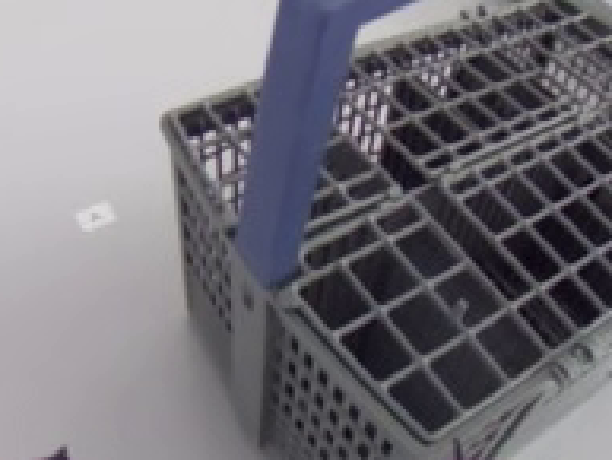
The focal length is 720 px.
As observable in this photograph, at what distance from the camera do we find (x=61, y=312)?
1.083 feet

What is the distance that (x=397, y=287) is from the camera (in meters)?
0.218

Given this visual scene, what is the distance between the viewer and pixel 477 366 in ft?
0.644

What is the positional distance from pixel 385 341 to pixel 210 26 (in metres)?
0.351

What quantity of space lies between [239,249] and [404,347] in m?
0.057

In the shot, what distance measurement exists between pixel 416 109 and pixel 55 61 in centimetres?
29.0

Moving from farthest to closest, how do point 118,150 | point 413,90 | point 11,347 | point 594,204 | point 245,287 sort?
point 118,150
point 11,347
point 413,90
point 594,204
point 245,287

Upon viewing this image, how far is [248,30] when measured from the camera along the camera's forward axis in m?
0.494

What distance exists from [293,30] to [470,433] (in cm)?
11.6

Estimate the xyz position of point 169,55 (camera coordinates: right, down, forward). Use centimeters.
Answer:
(-9.0, -11.8, 46.8)

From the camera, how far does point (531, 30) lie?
317mm

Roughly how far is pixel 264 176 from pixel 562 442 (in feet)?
0.679

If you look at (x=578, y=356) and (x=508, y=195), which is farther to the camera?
(x=508, y=195)

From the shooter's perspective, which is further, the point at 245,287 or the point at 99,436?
the point at 99,436

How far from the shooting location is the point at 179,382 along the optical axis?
0.311 meters

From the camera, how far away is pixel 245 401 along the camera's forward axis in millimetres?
277

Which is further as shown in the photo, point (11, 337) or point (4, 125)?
point (4, 125)

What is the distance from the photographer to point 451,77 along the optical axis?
28.4cm

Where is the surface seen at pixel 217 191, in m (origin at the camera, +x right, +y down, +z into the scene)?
(-0.029, -0.013, 0.234)

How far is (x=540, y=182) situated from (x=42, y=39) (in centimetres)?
37.1

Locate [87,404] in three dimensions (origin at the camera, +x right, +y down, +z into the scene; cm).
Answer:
(-9.6, 7.6, 30.0)

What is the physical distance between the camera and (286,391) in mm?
240

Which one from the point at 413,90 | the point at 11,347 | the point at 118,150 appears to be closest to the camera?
the point at 413,90
